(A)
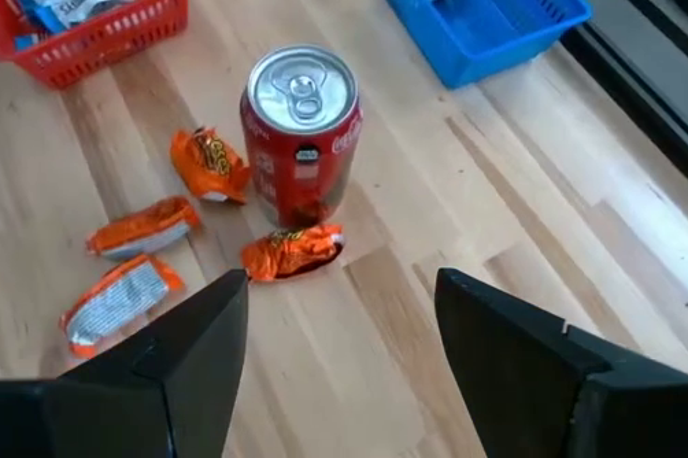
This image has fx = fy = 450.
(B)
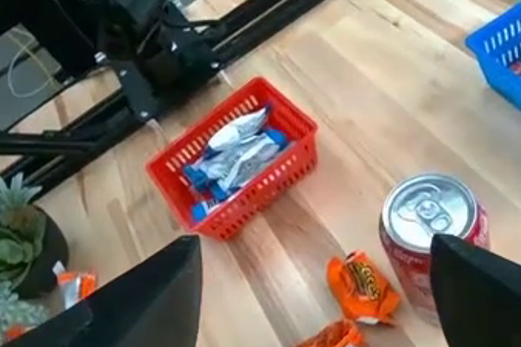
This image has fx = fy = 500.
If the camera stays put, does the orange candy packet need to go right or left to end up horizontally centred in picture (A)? Right
